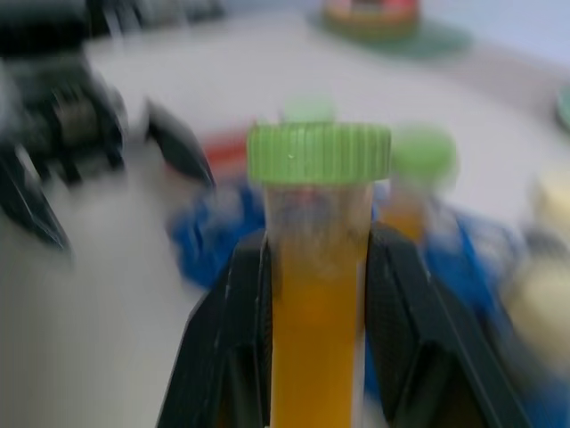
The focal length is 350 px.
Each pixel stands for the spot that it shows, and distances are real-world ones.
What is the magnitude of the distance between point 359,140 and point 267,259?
0.03 meters

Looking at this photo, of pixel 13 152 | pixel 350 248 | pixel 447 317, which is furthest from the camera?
pixel 13 152

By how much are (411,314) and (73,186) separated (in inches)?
8.15

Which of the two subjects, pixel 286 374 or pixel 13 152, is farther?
pixel 13 152

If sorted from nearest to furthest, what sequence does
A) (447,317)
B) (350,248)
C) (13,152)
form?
(447,317) → (350,248) → (13,152)

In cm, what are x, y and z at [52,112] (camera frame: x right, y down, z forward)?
(-11.8, -5.2, 18.0)

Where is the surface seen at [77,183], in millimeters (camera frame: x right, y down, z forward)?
(-120, -18, 206)

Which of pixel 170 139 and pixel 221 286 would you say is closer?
pixel 221 286

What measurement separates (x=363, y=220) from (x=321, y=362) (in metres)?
0.04

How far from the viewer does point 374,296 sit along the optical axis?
8.2 centimetres

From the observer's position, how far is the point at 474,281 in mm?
199

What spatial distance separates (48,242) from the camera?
0.15m

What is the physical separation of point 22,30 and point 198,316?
0.20m

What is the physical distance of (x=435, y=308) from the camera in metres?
0.06

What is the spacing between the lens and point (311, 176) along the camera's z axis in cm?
7.3

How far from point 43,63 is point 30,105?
23 millimetres

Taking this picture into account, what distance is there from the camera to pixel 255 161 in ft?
0.26

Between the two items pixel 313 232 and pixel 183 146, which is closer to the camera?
pixel 313 232

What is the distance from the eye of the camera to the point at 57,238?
147mm

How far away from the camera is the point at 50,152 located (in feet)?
0.62

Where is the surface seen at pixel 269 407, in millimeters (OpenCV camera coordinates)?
(-3, 38, 69)

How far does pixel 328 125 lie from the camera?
0.07 meters

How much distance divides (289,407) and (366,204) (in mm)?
56
